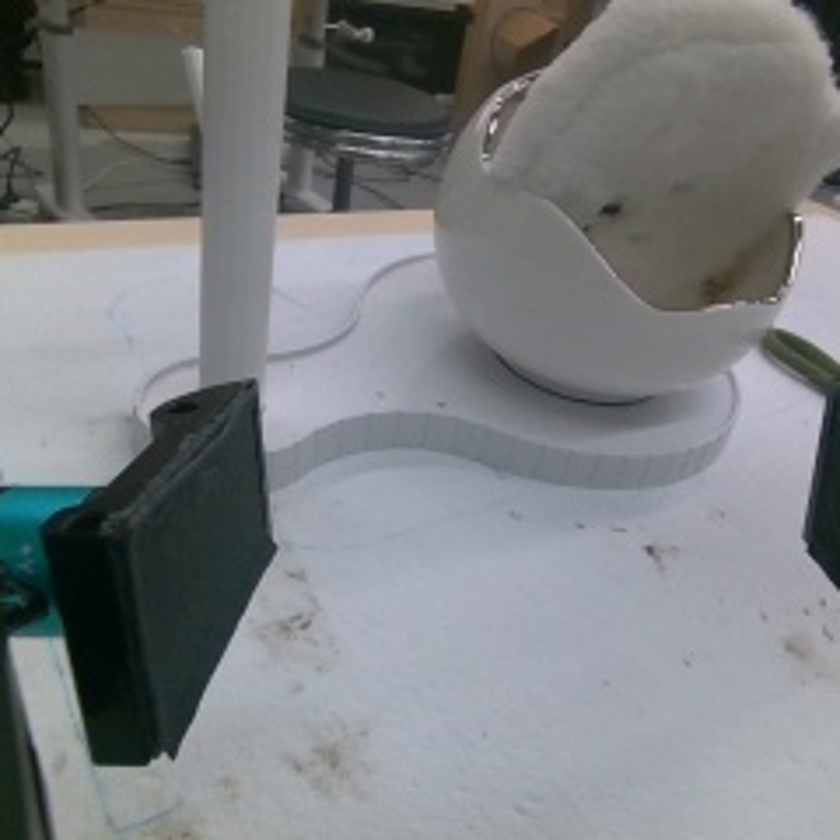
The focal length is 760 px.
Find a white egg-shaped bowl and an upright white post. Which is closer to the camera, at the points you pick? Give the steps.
White egg-shaped bowl: at (544, 292), depth ≈ 25.2 cm
Upright white post: at (243, 194), depth ≈ 20.3 cm
Depths: 20.3 < 25.2
Closer: upright white post
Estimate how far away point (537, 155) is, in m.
0.239
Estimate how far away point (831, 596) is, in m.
0.253
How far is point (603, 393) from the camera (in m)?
0.284
